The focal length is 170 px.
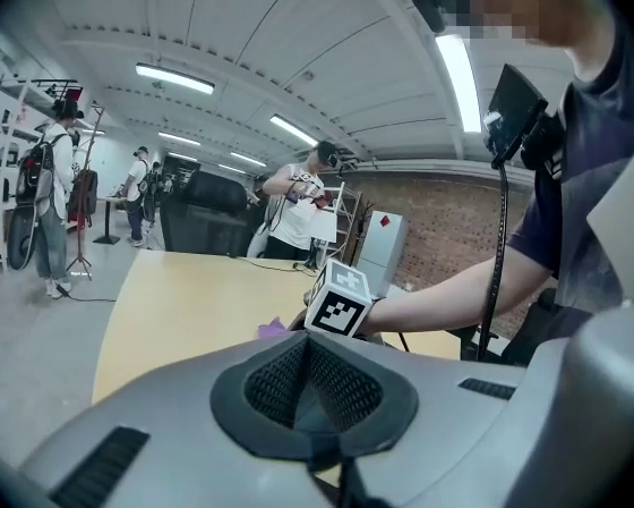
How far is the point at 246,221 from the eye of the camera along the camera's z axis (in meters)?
0.939

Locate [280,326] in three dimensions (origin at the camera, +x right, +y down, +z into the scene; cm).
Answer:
(-9.3, 18.7, 41.7)

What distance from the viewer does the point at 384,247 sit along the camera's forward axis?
8.820 ft

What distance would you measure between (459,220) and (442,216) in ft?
0.973

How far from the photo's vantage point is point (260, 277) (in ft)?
2.308

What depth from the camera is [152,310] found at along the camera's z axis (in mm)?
286

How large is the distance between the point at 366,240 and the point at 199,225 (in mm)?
2617

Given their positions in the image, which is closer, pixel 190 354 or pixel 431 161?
pixel 190 354

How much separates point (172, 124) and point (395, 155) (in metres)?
5.713

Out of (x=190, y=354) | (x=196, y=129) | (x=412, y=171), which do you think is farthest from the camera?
(x=196, y=129)

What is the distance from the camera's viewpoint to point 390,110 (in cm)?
193.9

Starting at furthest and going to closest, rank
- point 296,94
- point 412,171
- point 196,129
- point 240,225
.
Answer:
point 196,129
point 412,171
point 296,94
point 240,225

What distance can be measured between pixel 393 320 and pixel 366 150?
4.080 meters

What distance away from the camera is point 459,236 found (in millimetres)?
2358

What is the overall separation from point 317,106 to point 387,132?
1.280 meters

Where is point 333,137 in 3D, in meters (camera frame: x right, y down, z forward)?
(0.338, -2.204, 2.865)

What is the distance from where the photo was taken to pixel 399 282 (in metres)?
3.035

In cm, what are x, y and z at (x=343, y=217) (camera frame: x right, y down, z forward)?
(64.3, -88.2, 402.5)

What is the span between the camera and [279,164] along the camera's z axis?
16.482ft

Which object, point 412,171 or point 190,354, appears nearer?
point 190,354

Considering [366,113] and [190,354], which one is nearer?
[190,354]

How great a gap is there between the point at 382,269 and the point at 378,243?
1.418 ft

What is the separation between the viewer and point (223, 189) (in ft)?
2.584
